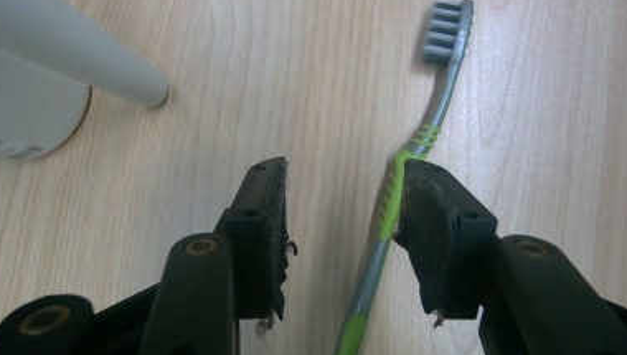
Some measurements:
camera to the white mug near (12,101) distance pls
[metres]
0.130 metres

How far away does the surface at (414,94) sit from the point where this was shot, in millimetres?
155 millimetres

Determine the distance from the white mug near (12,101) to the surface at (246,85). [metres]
0.089 metres

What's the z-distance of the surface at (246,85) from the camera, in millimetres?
162 millimetres

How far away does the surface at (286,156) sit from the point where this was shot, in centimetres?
15.9 centimetres

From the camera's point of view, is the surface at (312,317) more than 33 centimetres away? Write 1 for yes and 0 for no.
0

